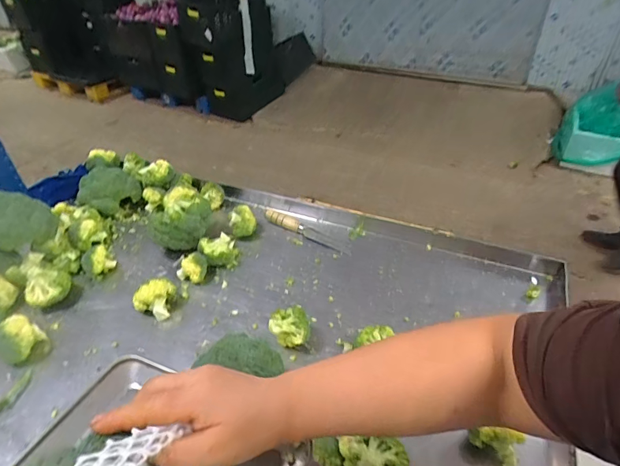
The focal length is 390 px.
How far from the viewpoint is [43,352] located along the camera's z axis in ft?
2.02

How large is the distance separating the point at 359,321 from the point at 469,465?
9.75 inches

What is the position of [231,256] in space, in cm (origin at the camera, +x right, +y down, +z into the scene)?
(-15.4, 4.6, 77.5)

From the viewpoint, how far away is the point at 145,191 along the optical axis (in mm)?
912

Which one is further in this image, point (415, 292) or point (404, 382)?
point (415, 292)

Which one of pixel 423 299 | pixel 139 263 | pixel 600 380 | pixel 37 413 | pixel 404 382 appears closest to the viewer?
pixel 600 380

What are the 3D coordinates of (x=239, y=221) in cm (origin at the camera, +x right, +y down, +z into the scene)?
(-14.5, -2.3, 81.2)

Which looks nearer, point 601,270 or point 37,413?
point 37,413

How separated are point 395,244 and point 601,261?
1.98m

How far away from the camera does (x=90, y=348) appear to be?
615mm

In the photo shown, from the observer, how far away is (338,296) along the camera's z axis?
0.69 metres

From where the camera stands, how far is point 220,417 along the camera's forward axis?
0.29 meters

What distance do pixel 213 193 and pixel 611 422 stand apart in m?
0.79

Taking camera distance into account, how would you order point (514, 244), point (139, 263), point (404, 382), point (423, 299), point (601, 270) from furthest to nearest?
point (514, 244) > point (601, 270) > point (139, 263) > point (423, 299) > point (404, 382)

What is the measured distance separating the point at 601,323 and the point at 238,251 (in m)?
0.62

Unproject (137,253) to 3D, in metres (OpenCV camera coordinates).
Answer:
(-0.351, 0.042, 0.802)

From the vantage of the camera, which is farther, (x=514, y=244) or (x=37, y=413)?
(x=514, y=244)

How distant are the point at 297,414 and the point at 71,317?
0.53m

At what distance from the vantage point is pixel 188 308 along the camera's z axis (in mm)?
680

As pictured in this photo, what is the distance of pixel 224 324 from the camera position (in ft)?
2.15

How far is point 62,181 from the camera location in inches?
40.89

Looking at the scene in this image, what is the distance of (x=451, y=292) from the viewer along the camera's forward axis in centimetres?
70.4

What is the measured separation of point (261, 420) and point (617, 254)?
256.4cm
